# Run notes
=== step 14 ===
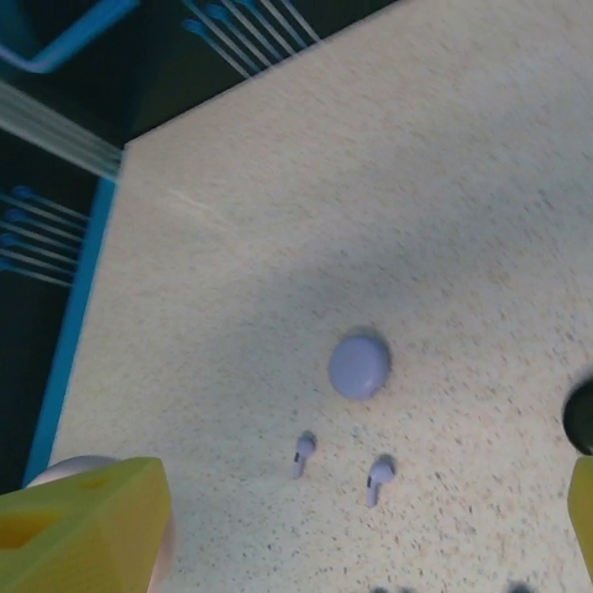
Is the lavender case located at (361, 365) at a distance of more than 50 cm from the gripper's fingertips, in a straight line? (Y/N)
N
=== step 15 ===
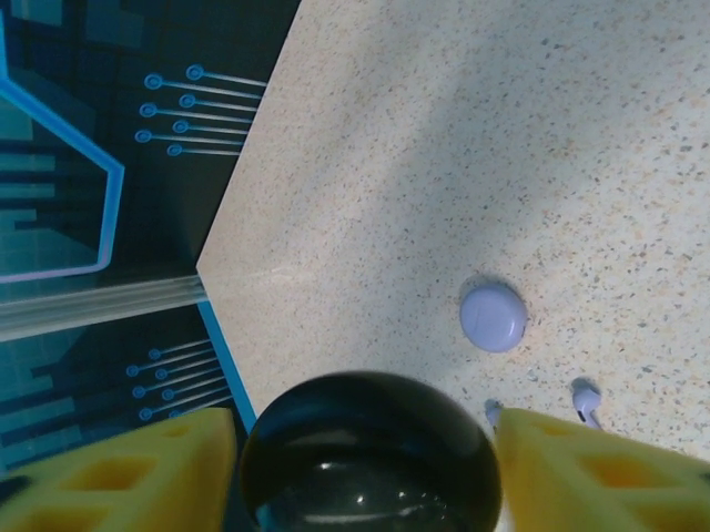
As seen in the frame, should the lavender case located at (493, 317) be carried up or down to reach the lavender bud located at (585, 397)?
down
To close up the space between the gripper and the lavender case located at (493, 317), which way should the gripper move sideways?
right
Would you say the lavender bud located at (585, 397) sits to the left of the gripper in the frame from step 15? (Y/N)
N
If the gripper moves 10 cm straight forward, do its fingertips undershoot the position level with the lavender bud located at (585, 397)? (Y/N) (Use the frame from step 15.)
Y
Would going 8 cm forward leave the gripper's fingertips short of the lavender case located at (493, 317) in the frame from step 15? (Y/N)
Y
